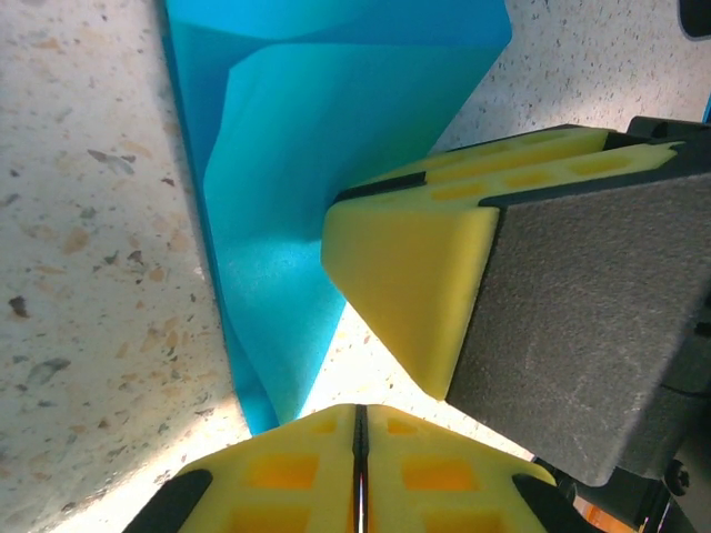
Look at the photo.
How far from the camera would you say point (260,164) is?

8.5 cm

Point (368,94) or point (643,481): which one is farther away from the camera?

point (643,481)

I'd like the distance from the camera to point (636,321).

6.4 cm

